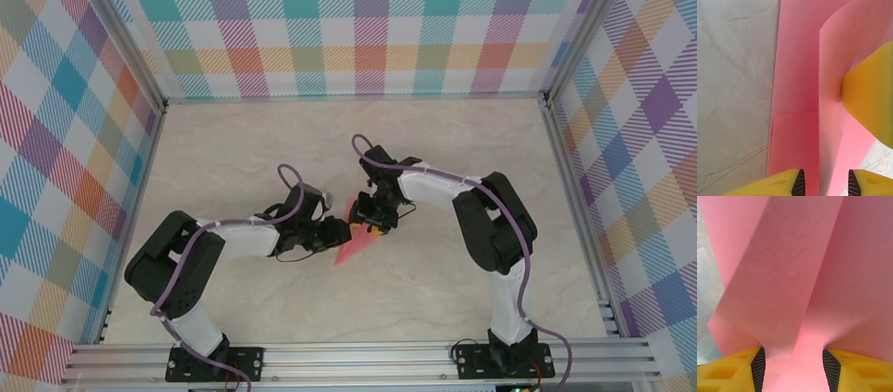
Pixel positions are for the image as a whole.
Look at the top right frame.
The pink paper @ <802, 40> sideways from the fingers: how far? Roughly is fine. Left 11 mm
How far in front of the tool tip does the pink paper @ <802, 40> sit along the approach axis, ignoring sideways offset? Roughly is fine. 32 mm
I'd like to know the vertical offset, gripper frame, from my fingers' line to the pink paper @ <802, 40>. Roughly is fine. Up 52 mm
